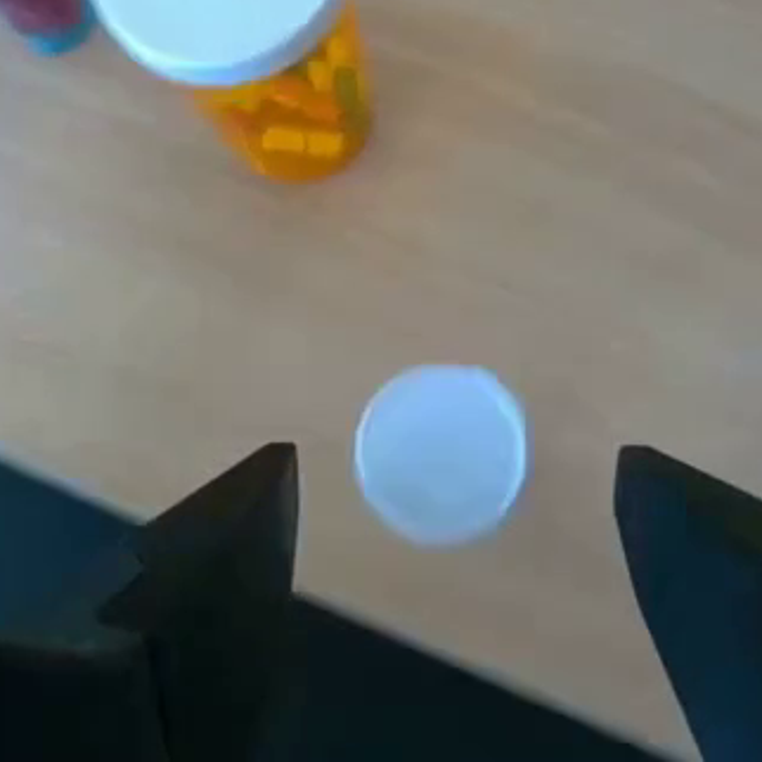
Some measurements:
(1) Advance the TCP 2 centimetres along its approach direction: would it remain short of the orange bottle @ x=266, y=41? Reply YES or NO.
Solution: YES
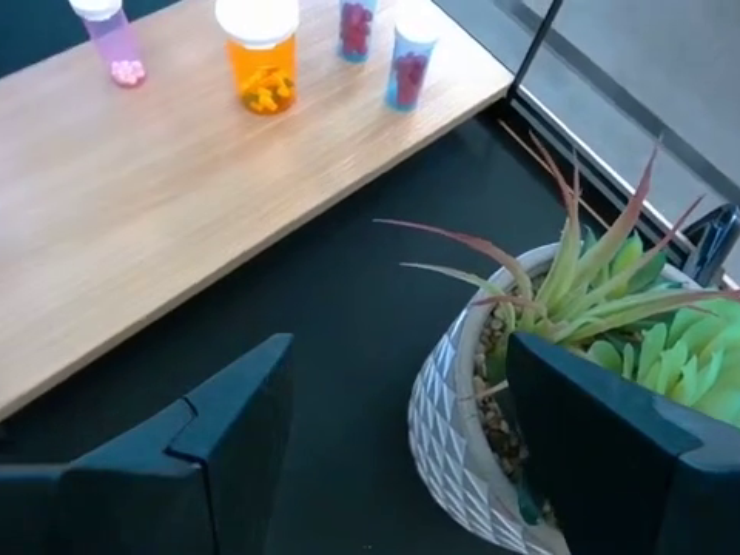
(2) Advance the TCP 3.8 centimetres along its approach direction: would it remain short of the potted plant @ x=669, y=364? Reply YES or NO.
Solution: YES
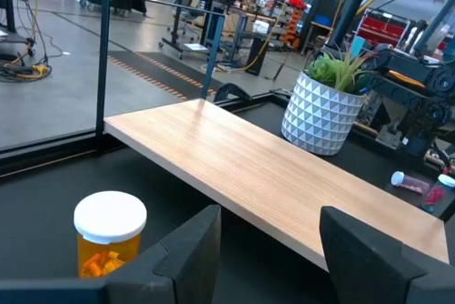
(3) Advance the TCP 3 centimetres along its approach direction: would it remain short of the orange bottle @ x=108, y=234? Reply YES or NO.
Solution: YES
